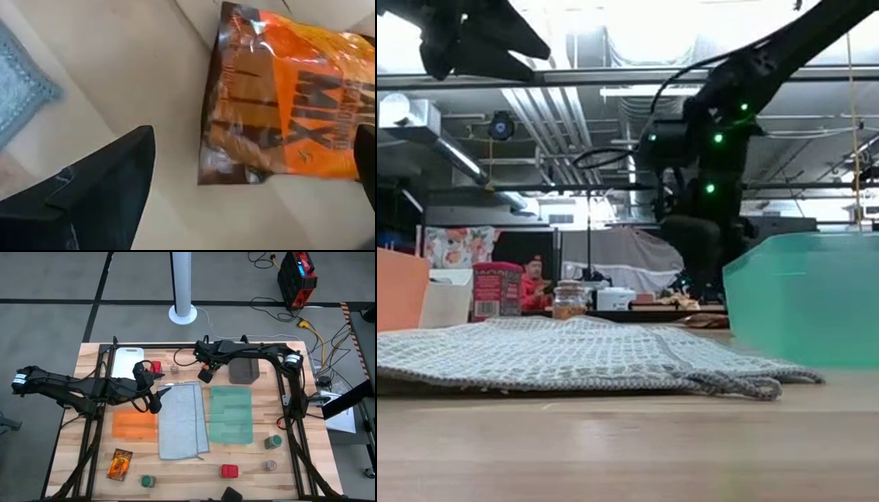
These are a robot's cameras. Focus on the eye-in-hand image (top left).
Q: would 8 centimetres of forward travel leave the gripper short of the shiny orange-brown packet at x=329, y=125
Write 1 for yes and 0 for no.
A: 0
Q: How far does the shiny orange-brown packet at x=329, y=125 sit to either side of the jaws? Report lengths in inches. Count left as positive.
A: -1.3
